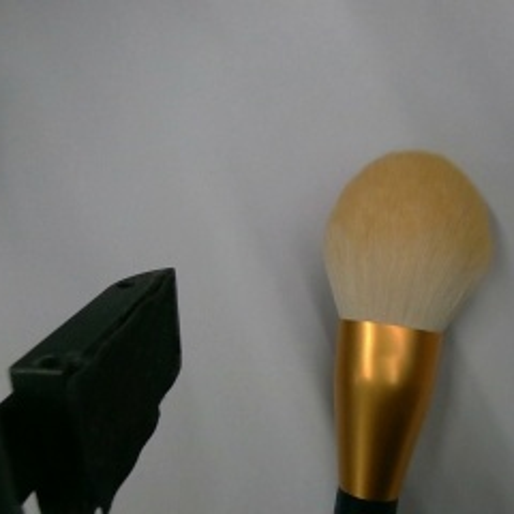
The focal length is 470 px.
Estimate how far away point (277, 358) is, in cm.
14.9
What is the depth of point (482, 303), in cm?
14.7
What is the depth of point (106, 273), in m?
0.161
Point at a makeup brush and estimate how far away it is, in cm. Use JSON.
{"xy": [410, 240], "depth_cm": 12.1}
